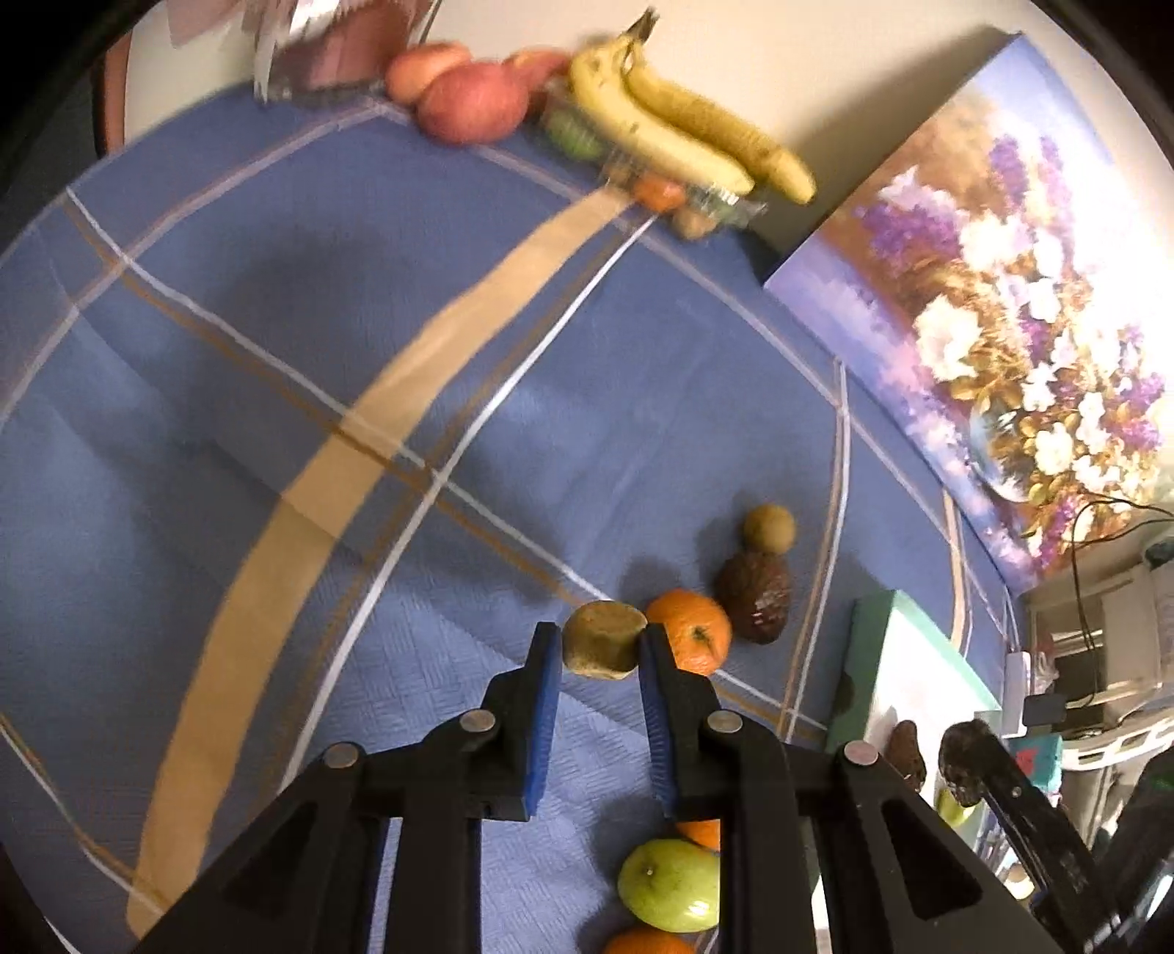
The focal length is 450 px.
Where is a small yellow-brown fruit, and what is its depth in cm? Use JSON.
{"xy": [604, 639], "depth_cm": 11.1}
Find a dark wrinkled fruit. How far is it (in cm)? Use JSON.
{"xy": [756, 595], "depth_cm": 17.8}
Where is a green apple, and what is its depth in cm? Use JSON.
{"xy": [670, 885], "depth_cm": 11.6}
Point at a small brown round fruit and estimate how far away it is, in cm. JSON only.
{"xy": [769, 527], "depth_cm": 20.1}
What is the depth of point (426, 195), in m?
0.195
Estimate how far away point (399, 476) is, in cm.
15.0
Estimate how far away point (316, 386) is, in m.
0.143
